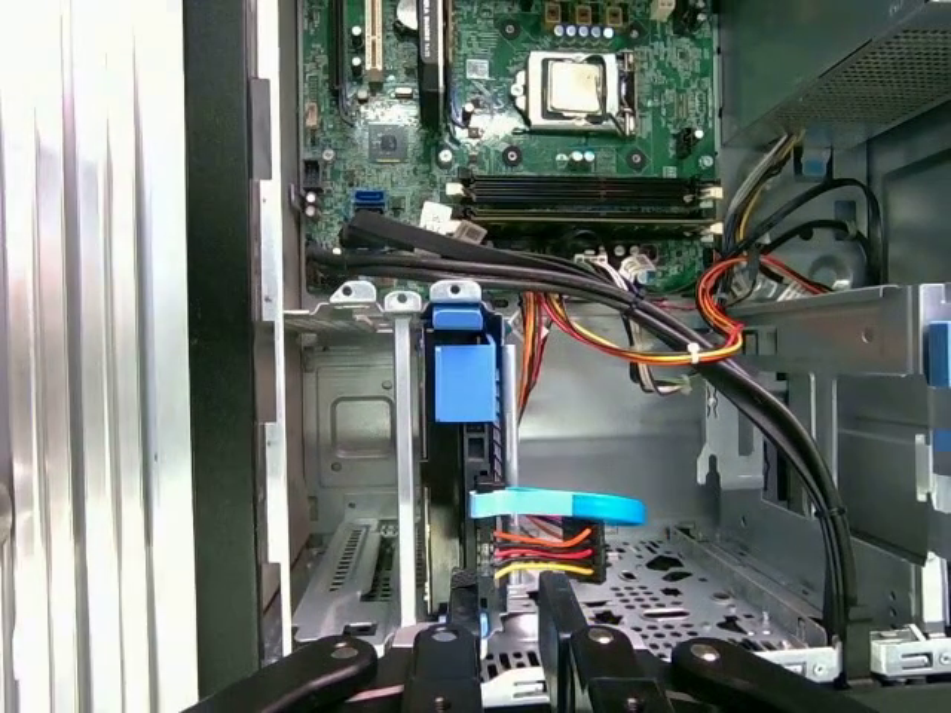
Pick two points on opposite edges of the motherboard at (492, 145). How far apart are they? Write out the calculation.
Physical size: about 24.6 cm
Edge pixels: (302, 145), (715, 145)
Size in pixels = 715 - 302 = 413 px
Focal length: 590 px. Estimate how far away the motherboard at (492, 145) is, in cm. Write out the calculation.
Depth = focal length * physical size / size in pixels = 590 * 24.6 / 413 = 35.1 cm
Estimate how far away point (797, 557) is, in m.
0.290
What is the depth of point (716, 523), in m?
0.372
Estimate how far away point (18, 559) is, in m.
0.338
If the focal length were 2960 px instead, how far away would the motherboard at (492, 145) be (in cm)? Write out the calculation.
Depth = focal length * physical size / size in pixels = 2960 * 24.6 / 413 = 176.3 cm
